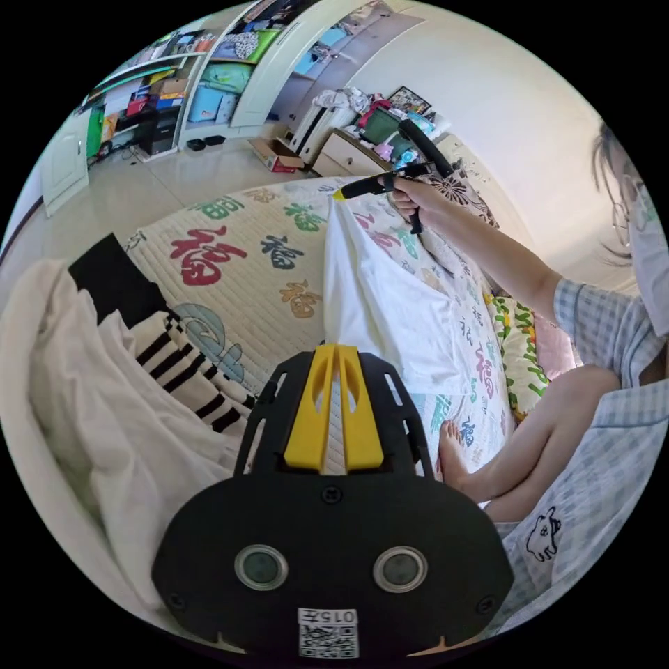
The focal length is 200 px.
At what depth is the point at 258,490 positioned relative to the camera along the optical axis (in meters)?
0.045

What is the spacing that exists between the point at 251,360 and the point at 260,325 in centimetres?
6.1

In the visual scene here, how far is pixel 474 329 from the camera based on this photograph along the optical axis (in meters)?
0.846

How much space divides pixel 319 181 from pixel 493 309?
1.392m

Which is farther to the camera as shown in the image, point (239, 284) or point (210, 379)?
point (239, 284)

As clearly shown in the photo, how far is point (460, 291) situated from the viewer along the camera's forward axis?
0.927 metres

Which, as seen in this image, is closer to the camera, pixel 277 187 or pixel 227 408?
pixel 227 408

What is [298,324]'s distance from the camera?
0.339 m

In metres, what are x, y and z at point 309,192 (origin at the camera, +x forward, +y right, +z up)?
(0.534, -0.095, 0.488)

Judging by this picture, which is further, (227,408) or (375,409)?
(227,408)

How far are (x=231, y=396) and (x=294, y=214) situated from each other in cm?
46.9

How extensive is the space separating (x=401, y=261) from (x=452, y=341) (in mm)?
336

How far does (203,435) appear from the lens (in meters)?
0.160

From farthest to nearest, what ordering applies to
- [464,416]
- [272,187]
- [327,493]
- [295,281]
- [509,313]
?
[509,313], [464,416], [272,187], [295,281], [327,493]

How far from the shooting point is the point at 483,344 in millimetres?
861

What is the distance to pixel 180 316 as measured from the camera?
24.3cm

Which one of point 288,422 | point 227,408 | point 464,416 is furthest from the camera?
point 464,416

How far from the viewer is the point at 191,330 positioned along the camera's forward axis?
0.813 ft

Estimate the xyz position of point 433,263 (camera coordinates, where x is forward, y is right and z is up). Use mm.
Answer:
(833, 457, 368)

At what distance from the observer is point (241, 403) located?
0.723ft

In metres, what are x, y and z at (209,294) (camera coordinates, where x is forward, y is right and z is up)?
(0.276, -0.211, 0.076)

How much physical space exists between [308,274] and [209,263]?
0.196 m

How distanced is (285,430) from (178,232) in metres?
0.427
